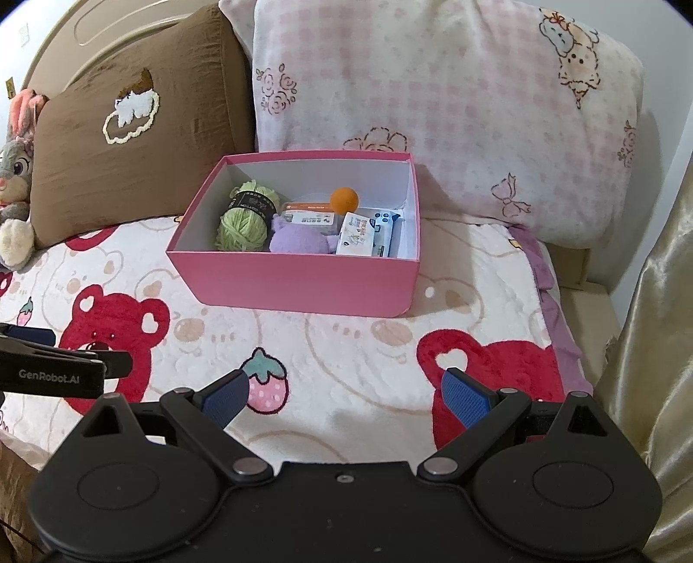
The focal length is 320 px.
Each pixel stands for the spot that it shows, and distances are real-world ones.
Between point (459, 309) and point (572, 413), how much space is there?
32.1 centimetres

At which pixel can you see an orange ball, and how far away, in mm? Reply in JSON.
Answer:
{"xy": [343, 199], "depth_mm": 420}

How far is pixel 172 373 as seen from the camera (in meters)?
0.348

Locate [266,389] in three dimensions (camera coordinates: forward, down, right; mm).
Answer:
(337, 97, -85)

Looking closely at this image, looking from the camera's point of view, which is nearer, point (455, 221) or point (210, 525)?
point (210, 525)

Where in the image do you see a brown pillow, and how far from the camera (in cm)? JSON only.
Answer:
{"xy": [130, 130], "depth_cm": 39.4}

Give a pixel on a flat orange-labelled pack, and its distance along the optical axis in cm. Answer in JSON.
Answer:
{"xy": [310, 215], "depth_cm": 44.3}

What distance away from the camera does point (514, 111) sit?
1.080ft

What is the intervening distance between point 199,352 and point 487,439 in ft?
1.211

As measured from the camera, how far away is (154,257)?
18.15 inches

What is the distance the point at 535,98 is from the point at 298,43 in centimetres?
31.7

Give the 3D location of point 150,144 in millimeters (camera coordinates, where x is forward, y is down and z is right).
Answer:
(408, -252, -311)

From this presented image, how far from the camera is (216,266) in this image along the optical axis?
33.2cm

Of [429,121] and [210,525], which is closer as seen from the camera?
[210,525]

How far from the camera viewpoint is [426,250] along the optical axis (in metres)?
0.436

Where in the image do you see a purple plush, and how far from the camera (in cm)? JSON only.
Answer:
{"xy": [299, 238], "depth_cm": 40.4}

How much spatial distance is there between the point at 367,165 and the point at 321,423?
338 millimetres

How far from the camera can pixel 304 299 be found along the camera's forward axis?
0.369 meters

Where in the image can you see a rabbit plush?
(15, 173)

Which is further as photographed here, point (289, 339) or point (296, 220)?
point (296, 220)

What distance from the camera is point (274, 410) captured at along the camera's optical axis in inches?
12.70

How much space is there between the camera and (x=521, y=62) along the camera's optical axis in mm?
278

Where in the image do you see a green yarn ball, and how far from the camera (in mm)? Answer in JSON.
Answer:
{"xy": [245, 217], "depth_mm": 398}
